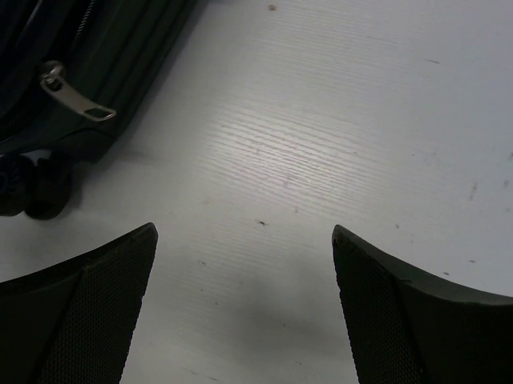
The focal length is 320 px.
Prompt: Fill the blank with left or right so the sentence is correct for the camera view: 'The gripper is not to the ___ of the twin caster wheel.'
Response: Left

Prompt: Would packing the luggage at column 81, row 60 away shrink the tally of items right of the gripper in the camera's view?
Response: No

